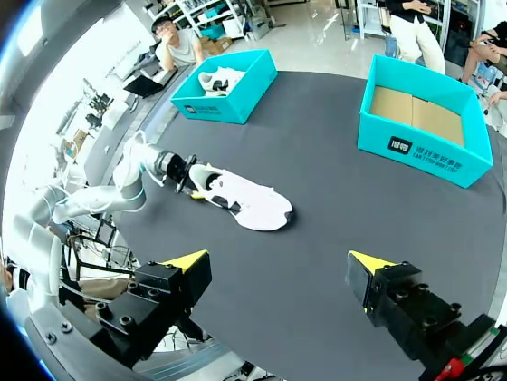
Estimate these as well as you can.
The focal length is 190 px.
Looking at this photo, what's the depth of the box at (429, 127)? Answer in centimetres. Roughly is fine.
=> approximately 44 cm
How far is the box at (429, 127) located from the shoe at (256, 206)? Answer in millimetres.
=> approximately 570 mm
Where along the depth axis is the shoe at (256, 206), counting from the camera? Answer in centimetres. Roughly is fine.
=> approximately 44 cm
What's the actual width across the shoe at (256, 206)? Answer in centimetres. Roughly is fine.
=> approximately 10 cm
